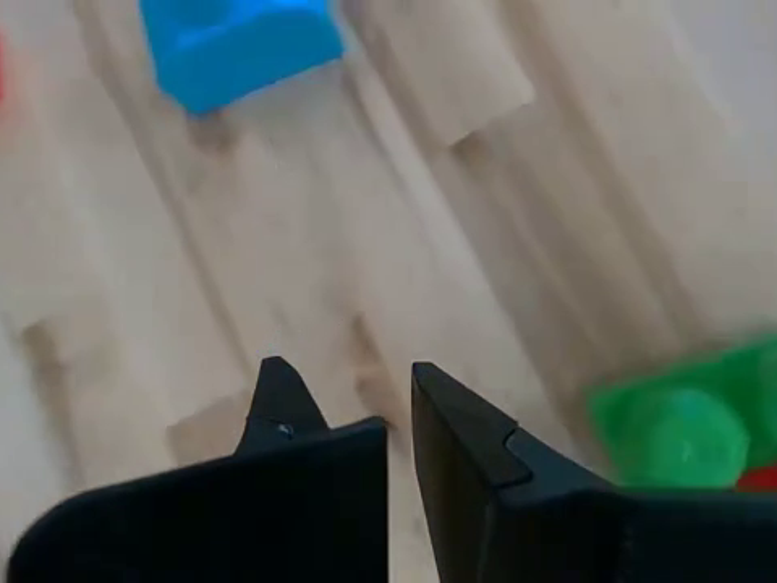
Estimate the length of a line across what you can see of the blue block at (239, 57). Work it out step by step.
True span ~ 6.3 cm
Endpoints: (152, 57), (337, 57)
Apparent span = 337 - 152 = 185 px
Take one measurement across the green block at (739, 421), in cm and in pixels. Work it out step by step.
True span ~ 2.9 cm
Endpoints: (719, 354), (754, 467)
Apparent span = sqrt((754 - 719)**2 + (467 - 354)**2) = 118 px
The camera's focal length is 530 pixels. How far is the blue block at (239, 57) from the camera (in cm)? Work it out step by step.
Depth = focal length * true span / apparent span = 530 * 6.3 / 185 = 18.0 cm
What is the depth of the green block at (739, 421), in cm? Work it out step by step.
Depth = focal length * true span / apparent span = 530 * 2.9 / 118 = 13.0 cm
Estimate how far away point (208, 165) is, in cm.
20.1
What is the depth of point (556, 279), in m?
0.171
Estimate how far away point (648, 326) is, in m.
0.164
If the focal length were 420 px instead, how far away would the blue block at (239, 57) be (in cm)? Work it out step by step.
Depth = focal length * true span / apparent span = 420 * 6.3 / 185 = 14.3 cm
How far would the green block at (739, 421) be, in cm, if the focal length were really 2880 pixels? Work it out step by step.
Depth = focal length * true span / apparent span = 2880 * 2.9 / 118 = 70.8 cm
